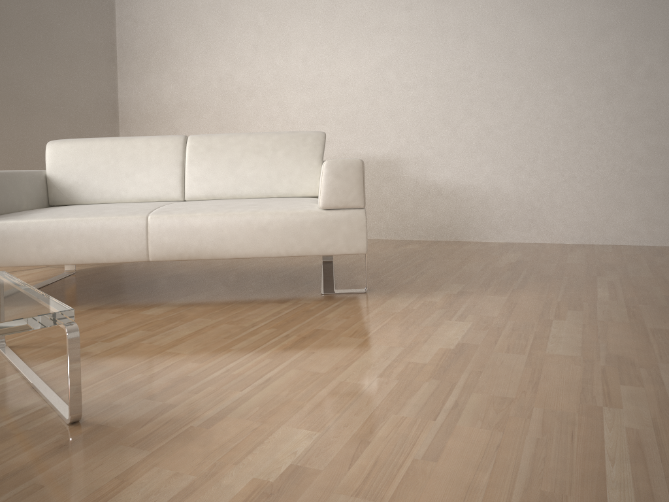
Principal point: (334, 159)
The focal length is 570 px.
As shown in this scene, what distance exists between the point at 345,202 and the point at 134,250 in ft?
2.86

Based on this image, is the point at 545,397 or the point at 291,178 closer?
the point at 545,397

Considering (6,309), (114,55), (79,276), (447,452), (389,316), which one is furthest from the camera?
(114,55)

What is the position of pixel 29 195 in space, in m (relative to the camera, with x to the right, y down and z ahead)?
(-1.46, 0.17, 2.73)

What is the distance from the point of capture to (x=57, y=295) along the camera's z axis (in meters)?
2.63

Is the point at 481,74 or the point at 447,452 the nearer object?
the point at 447,452

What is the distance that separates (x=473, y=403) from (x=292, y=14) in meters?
3.62

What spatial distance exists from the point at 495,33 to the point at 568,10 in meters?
0.46

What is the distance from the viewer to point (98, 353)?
1762 mm

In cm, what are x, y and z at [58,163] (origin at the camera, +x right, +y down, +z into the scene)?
(-142, 2, 294)

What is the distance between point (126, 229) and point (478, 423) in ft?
5.27

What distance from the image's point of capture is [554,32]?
145 inches

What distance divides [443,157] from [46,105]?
3.10 metres

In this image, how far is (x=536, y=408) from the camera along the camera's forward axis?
4.17 ft

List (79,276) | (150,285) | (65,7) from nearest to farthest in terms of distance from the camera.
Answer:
(150,285), (79,276), (65,7)

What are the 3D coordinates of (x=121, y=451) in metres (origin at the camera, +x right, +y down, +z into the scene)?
(-0.43, 0.58, 1.14)

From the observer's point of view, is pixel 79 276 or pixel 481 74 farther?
pixel 481 74

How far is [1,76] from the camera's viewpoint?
13.6 ft

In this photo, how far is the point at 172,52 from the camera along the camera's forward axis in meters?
4.93

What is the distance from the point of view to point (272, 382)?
1.47m

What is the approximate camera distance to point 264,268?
3.12m

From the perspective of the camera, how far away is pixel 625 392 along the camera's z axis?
1.34m

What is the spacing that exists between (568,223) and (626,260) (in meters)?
0.65
